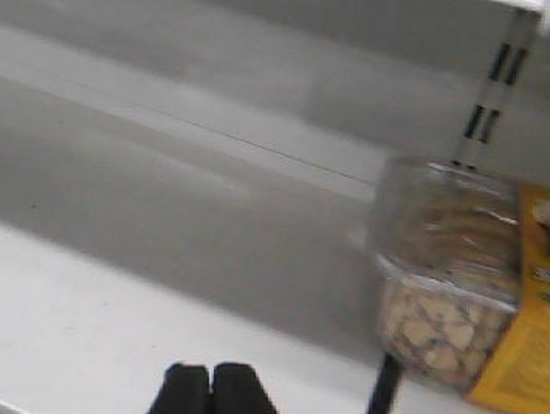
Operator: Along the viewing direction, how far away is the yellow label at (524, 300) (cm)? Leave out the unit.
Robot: 41.4
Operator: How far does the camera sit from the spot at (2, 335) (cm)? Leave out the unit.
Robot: 44.3
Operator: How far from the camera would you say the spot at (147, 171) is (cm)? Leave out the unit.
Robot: 64.0
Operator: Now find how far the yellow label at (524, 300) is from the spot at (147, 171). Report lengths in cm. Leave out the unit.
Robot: 33.7
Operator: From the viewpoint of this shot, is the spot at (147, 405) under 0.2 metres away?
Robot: No.
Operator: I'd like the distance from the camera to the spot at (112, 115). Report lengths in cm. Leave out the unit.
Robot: 71.0
